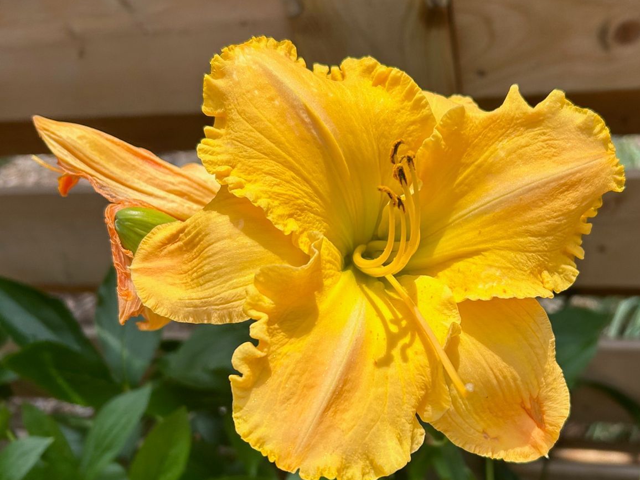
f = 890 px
the ruffled yellow petal at (336, 368) width (real):
5.5cm
